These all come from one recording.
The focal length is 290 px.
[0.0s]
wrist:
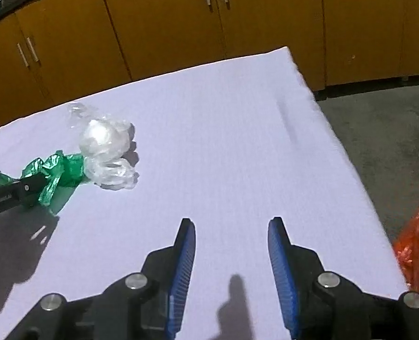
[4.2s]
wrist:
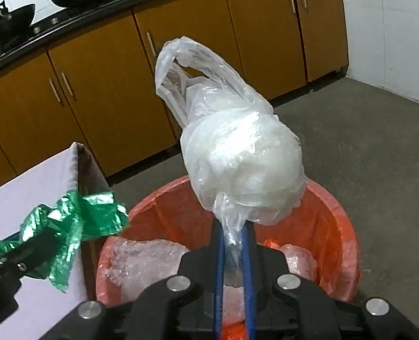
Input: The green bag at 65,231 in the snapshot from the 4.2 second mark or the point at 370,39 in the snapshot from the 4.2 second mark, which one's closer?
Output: green bag at 65,231 in the snapshot from the 4.2 second mark
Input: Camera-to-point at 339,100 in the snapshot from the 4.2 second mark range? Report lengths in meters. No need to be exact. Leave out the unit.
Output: 1.41
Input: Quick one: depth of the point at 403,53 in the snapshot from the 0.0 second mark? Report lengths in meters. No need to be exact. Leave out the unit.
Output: 0.95
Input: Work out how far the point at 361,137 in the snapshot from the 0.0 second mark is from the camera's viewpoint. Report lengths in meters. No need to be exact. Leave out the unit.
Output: 0.94
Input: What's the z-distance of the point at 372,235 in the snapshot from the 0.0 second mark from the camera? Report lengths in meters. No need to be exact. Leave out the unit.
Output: 0.16
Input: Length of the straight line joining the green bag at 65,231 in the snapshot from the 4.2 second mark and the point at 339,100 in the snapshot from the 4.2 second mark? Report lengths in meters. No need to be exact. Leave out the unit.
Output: 1.52
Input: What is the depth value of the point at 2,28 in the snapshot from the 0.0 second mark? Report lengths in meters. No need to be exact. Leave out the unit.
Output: 0.82
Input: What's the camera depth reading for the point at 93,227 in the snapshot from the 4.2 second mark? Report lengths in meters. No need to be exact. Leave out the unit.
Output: 0.17
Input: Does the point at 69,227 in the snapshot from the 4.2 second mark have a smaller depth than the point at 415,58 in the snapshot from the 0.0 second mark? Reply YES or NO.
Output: YES
